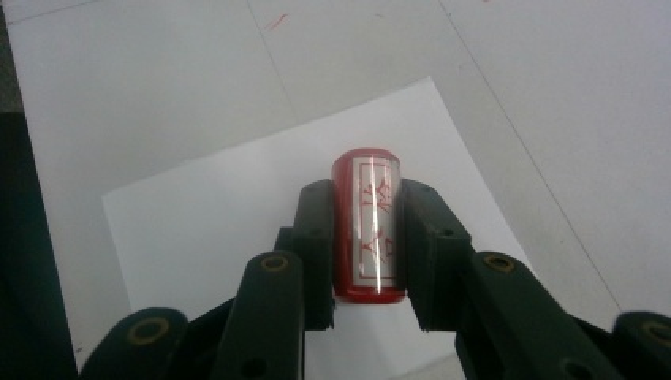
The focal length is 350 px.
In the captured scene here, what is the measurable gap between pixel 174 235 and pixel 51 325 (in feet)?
0.186

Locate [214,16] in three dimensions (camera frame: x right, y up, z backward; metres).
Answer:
(-0.058, 0.083, -0.164)

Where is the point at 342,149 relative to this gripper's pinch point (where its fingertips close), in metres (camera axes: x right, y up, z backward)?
(-0.006, 0.024, -0.035)

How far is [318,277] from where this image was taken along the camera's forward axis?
0.252 feet

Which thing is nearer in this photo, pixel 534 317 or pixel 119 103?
pixel 534 317

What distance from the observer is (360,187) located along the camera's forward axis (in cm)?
9.7

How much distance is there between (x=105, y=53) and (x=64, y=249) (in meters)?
0.088

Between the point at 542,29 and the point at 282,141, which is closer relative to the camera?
the point at 282,141

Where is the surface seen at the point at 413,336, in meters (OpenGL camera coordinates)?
(0.029, -0.055, -0.128)

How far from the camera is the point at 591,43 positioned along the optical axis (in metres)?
0.174

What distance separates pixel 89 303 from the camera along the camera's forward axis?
0.418 feet

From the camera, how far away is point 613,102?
16.5cm

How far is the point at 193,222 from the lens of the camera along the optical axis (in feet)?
0.447

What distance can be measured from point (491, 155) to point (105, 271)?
0.166 m

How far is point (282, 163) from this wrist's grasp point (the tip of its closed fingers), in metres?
0.048

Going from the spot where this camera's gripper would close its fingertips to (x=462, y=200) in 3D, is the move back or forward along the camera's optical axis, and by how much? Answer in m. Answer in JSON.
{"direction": "forward", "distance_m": 0.031}

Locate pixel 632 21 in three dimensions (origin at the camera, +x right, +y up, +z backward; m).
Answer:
(0.155, 0.088, -0.179)

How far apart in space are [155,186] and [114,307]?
0.158 ft

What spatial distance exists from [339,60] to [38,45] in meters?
0.136

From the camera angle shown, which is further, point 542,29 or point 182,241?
point 542,29

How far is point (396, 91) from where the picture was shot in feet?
0.519

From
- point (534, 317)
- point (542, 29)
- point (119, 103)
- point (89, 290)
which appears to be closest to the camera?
point (534, 317)

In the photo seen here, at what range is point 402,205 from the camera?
0.097 metres

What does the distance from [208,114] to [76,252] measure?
0.074 m

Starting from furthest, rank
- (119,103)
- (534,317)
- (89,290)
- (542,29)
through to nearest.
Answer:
(542,29) > (119,103) > (89,290) > (534,317)

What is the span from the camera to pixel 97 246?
133 millimetres

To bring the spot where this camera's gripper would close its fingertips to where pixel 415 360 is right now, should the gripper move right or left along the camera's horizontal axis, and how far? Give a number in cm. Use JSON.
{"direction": "right", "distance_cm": 2.1}
